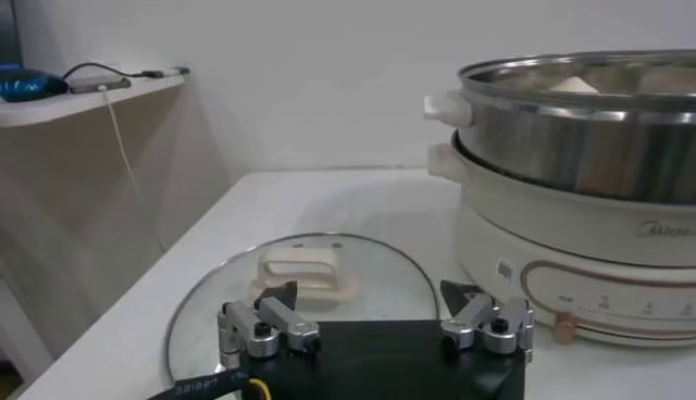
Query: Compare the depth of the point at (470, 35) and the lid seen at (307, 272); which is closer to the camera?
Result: lid seen at (307, 272)
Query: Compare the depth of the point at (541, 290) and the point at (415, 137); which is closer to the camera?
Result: point at (541, 290)
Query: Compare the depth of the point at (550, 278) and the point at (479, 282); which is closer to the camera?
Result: point at (550, 278)
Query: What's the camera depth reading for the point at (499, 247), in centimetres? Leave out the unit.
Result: 34.3
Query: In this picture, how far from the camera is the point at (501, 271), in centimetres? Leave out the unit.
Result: 34.7
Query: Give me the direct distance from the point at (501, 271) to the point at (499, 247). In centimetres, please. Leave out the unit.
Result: 2.5
